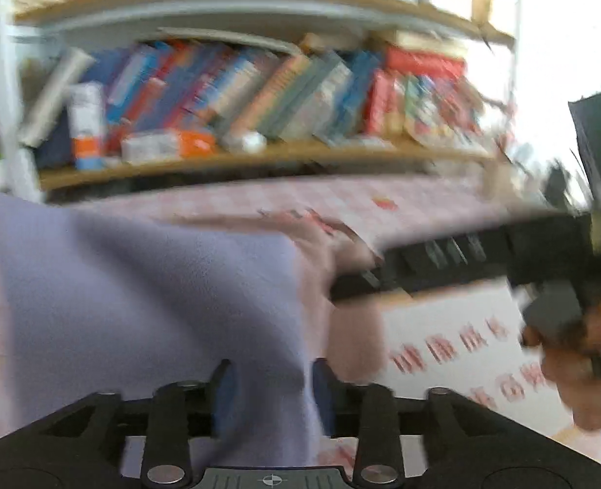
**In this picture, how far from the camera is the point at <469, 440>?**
~6.4 cm

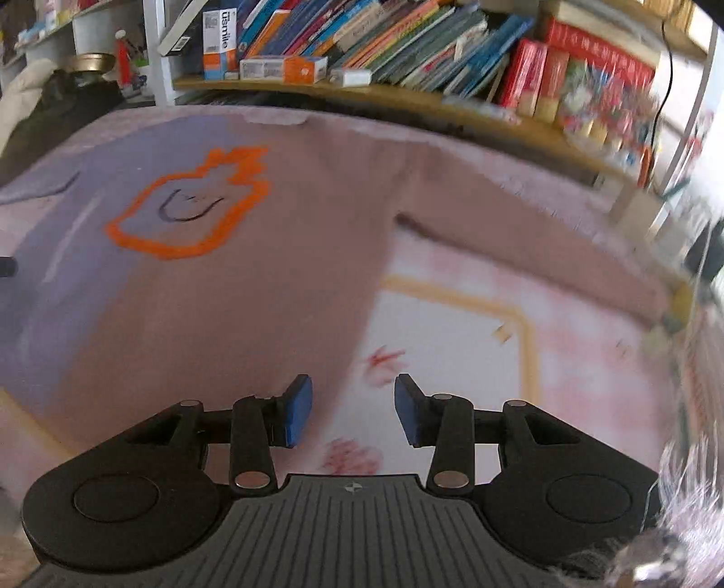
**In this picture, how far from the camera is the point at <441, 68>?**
~43.2 cm

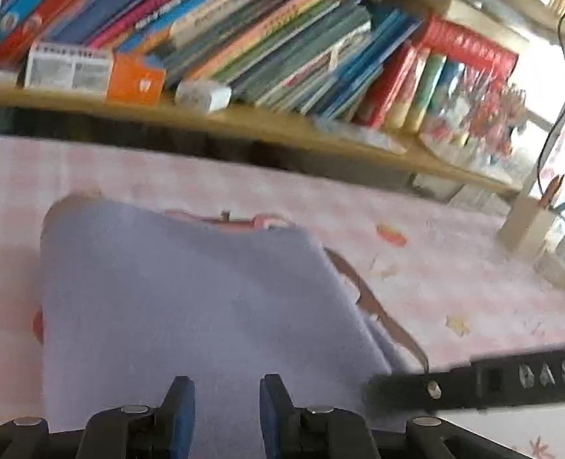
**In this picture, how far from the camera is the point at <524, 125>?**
~71.4 cm

